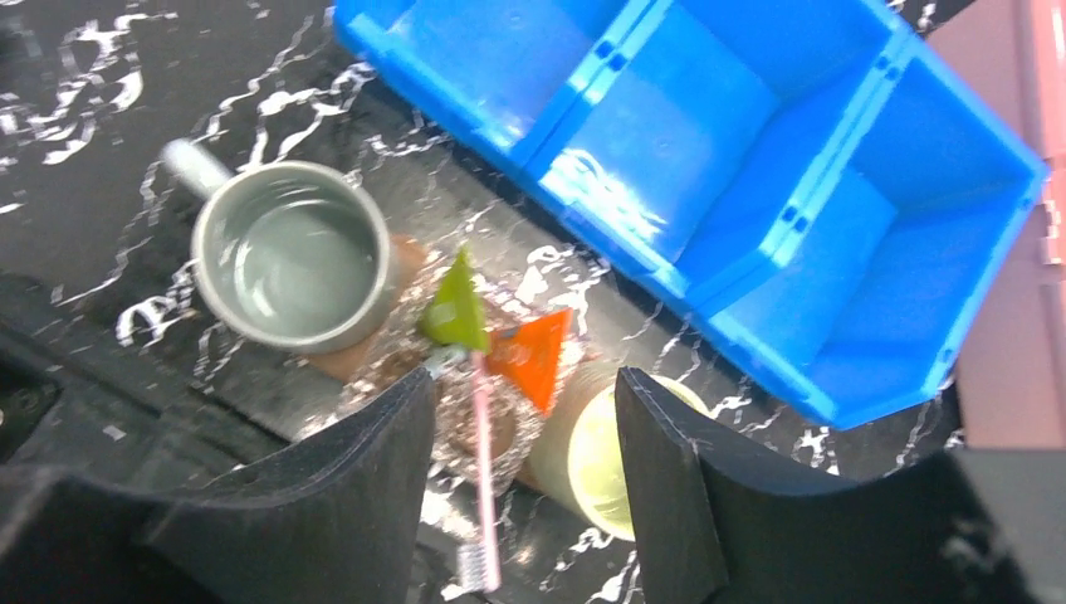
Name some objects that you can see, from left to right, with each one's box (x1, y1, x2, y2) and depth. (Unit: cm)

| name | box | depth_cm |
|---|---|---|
| gray mug | [161, 140, 397, 354] | 33.8 |
| blue plastic bin | [336, 0, 1045, 428] | 34.3 |
| green plastic cone | [420, 245, 490, 352] | 24.9 |
| pink toothbrush | [458, 350, 502, 593] | 25.1 |
| orange plastic cone | [486, 308, 573, 415] | 25.3 |
| pale yellow cup | [529, 361, 709, 541] | 30.0 |

